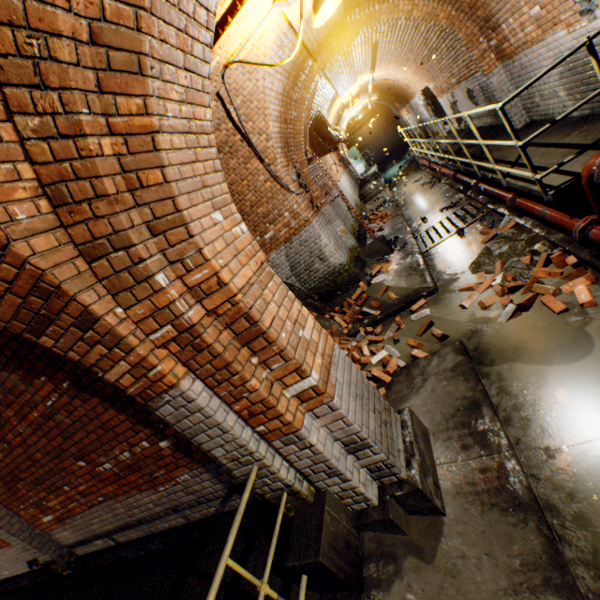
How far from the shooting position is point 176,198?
5.72 ft

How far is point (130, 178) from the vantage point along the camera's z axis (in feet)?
5.64

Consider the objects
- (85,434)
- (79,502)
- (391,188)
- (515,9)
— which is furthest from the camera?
(391,188)

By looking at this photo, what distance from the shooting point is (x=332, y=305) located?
7.40m

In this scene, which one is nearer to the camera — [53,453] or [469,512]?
[469,512]

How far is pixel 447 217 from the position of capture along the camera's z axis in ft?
26.0

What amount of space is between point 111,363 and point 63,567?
5.23m

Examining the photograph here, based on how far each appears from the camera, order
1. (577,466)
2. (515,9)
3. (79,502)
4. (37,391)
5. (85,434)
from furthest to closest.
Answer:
1. (515,9)
2. (79,502)
3. (85,434)
4. (37,391)
5. (577,466)

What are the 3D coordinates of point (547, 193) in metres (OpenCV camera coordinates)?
(3.03, -1.30, 3.66)

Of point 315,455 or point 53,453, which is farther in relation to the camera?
point 53,453

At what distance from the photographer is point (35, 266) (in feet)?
5.42

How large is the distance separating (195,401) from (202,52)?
231 cm

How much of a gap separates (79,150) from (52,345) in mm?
1333

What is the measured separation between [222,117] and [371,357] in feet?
15.7

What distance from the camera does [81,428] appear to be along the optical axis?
10.1 feet

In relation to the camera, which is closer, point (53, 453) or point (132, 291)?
point (132, 291)

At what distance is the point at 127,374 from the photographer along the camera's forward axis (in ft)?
7.09

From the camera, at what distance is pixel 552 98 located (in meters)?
5.11

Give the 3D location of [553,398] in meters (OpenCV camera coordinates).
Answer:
(2.37, 0.92, 2.80)

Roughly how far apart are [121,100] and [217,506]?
370 centimetres

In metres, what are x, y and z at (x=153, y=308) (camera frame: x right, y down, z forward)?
(-0.96, 0.06, 1.96)

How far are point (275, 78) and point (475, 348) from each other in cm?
530

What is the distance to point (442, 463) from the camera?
9.31 ft
